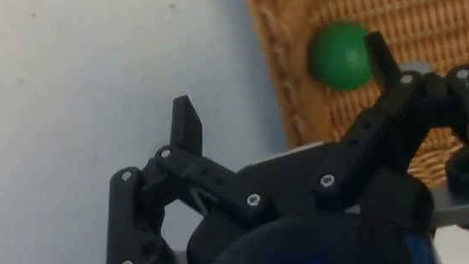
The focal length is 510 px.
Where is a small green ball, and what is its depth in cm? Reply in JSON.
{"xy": [340, 63], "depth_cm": 32.8}
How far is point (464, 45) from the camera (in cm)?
35.5
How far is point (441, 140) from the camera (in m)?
0.405
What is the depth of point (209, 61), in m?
0.373
